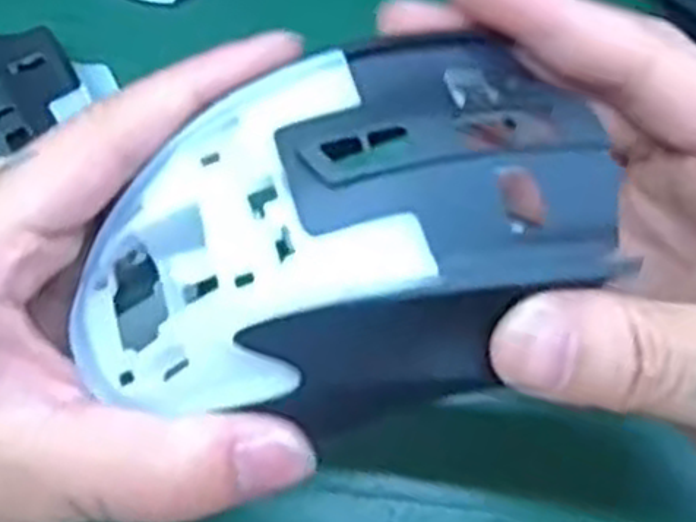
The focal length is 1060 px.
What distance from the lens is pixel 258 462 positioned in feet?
0.675

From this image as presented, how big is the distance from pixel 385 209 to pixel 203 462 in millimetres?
59

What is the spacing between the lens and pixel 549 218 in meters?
0.207

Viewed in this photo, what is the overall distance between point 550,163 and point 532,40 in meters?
0.031

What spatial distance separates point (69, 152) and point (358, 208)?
0.195ft

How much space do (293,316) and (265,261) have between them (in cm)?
1.3

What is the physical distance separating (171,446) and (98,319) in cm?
3.5

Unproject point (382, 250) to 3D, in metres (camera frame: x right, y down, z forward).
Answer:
(0.006, -0.002, 0.199)

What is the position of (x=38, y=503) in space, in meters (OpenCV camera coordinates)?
(-0.061, 0.048, 0.210)

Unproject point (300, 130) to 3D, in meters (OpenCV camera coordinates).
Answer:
(-0.010, -0.026, 0.209)

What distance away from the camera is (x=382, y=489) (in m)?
0.340

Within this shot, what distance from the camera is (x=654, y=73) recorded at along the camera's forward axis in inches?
8.80

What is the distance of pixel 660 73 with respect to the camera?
0.223 meters

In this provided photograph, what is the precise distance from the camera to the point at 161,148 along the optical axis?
0.217m

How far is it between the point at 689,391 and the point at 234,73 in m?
0.107

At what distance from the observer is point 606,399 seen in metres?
0.202

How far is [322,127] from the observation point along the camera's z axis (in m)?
0.208

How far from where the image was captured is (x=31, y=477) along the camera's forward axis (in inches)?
8.27
